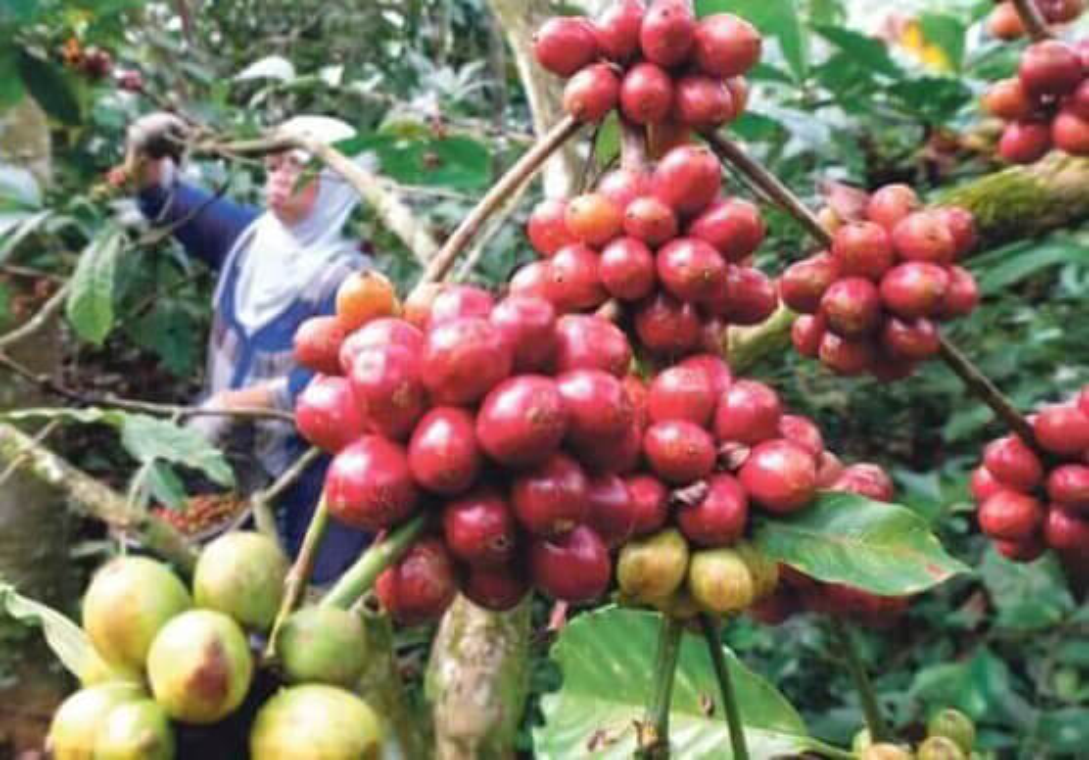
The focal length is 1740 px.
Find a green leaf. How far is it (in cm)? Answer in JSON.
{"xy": [858, 545], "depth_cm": 33.5}
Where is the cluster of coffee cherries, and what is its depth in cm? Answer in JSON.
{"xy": [655, 253], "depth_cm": 34.5}
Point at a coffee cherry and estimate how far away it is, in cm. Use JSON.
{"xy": [445, 451], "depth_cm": 28.6}
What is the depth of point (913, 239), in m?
0.385
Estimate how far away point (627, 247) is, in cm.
34.0
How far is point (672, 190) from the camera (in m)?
0.346
